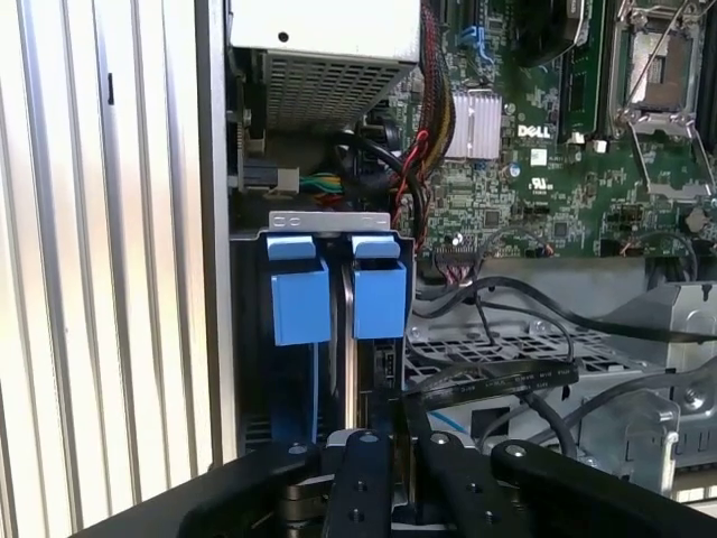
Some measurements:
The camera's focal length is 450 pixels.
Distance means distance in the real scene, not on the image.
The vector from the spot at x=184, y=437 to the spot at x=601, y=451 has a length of 26.8 cm.
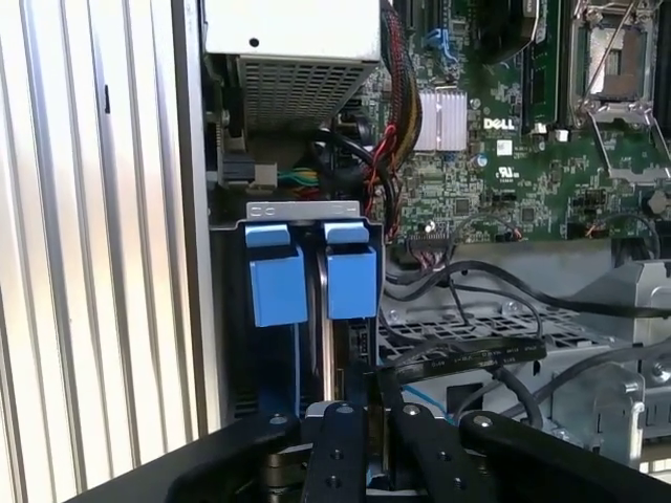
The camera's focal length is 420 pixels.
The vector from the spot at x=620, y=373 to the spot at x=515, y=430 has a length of 15.0 cm.
